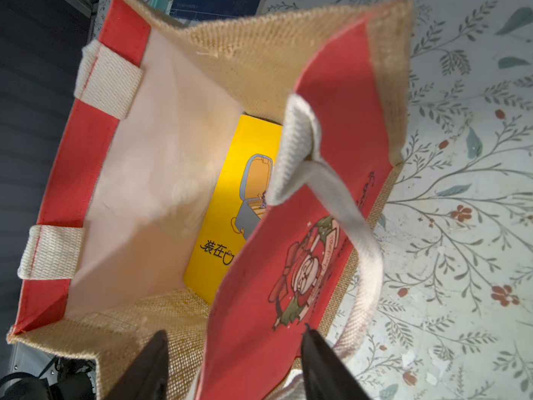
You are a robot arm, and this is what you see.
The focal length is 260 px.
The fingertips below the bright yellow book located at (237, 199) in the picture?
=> Yes.
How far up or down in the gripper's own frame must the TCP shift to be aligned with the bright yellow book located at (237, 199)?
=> Down by 4.0 cm.
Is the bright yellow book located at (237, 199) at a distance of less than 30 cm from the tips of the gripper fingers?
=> Yes.
